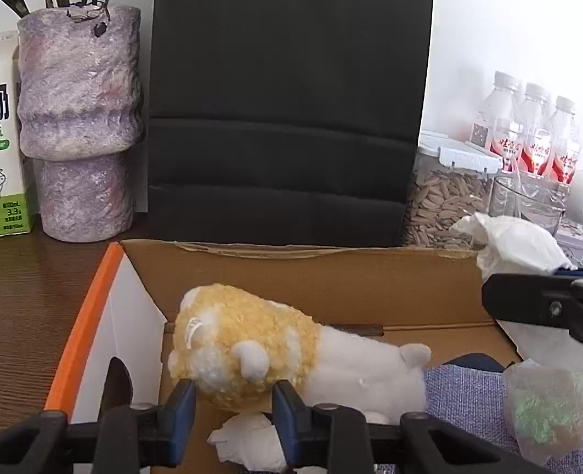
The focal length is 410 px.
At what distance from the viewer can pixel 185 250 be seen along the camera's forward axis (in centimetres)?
25.3

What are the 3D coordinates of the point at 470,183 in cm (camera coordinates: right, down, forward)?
(19.4, -6.1, 41.2)

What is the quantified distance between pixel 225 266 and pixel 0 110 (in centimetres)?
30.8

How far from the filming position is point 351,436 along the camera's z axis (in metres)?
0.084

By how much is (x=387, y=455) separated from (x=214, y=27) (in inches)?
13.83

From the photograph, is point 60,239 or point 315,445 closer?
point 315,445

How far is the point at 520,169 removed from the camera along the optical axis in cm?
48.4

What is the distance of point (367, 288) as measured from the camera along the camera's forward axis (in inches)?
11.42

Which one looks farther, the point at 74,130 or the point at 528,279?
the point at 74,130

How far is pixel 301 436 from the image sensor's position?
0.096 m

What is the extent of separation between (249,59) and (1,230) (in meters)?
0.327

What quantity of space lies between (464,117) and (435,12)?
143 mm

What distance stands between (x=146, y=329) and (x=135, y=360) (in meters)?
0.033

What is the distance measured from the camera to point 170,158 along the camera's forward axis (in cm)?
36.8

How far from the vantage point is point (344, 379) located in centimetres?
19.0

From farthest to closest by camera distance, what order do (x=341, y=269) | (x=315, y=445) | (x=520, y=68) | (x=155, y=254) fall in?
(x=520, y=68) → (x=341, y=269) → (x=155, y=254) → (x=315, y=445)

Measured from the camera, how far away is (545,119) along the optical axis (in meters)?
0.481

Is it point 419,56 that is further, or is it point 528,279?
point 419,56

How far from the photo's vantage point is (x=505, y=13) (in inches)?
17.47

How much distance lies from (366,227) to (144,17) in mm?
330

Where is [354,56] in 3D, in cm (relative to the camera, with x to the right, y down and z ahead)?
(6.1, -16.6, 34.9)

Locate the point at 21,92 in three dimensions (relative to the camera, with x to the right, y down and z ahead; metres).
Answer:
(-0.257, -0.153, 0.322)

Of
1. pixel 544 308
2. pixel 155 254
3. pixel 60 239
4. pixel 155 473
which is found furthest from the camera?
pixel 60 239
